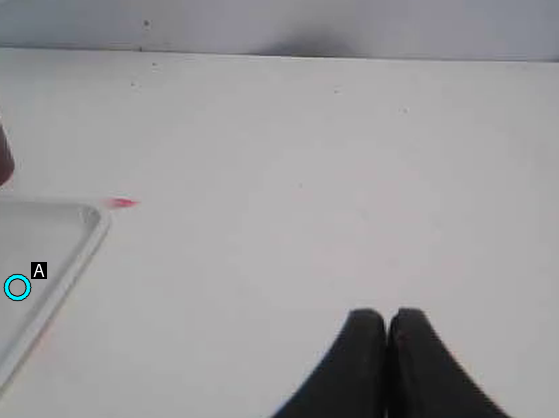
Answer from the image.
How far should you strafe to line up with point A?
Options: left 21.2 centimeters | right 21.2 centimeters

left 21.2 centimeters

